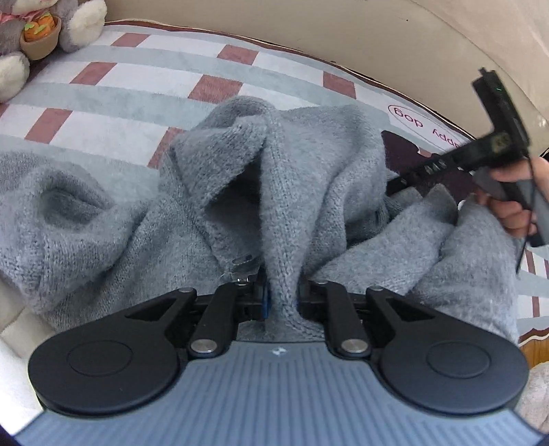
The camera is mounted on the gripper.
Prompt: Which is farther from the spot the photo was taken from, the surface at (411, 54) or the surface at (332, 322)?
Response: the surface at (411, 54)

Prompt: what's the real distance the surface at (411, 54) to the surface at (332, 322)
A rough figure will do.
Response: 585 millimetres

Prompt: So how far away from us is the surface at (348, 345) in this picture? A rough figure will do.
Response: 65 millimetres

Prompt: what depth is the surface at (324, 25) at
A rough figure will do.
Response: 389 millimetres

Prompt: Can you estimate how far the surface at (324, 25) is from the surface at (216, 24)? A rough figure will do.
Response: 225 millimetres

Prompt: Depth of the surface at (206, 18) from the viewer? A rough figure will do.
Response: 390 millimetres

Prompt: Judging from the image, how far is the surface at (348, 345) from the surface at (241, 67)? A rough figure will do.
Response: 452 millimetres

